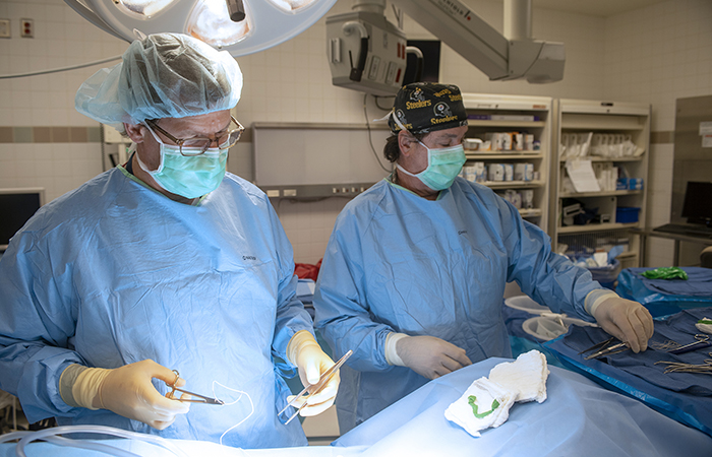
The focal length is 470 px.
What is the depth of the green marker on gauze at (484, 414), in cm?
94.5
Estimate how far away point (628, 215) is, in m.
4.883
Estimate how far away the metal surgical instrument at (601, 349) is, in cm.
123.4
